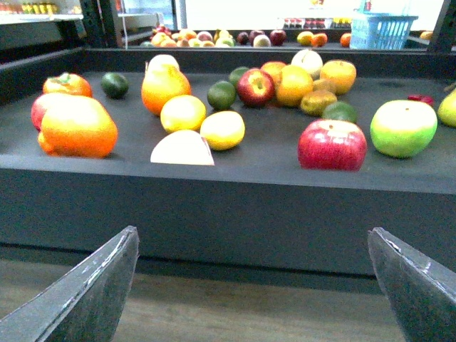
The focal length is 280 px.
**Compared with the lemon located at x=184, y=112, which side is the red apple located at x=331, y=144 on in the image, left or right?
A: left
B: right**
B: right

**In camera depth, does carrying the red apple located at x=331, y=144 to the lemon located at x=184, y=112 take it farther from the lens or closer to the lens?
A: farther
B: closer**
A: farther

